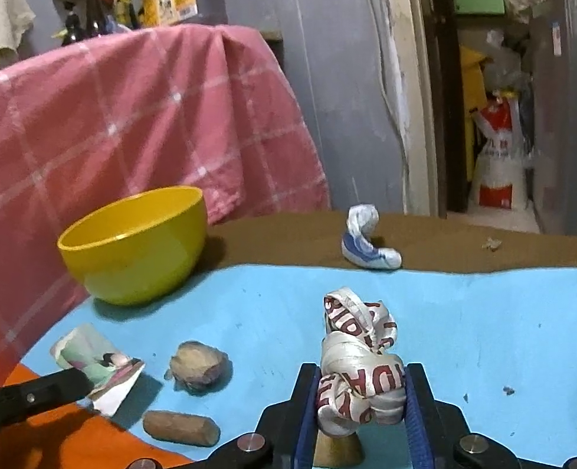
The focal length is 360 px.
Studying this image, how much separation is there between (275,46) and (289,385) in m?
0.64

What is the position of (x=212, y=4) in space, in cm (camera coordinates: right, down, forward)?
(-13.5, -35.9, 47.8)

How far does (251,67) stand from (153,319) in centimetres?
40.8

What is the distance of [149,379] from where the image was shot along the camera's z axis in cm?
19.3

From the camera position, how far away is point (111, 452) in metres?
0.14

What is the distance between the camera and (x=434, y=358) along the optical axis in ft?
0.51

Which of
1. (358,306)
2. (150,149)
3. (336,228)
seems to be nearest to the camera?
(358,306)

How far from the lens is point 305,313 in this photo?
0.21m

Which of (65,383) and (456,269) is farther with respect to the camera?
(456,269)

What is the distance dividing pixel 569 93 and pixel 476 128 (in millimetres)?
660

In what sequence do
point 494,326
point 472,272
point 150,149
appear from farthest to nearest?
point 150,149, point 472,272, point 494,326

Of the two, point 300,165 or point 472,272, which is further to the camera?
point 300,165

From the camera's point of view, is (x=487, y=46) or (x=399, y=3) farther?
(x=487, y=46)

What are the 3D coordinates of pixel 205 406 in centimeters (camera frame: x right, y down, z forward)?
(-4.5, 8.4, 16.5)

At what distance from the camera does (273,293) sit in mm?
235

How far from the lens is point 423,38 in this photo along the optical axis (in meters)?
0.54

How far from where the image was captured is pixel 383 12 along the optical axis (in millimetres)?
526

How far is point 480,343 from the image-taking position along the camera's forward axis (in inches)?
5.97

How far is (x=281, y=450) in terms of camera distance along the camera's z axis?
72 mm

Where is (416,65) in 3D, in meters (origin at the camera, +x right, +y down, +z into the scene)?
(0.204, -0.297, 0.550)

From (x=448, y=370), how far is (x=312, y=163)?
19.89 inches

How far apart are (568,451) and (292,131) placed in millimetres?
562

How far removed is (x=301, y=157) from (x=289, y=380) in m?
0.48
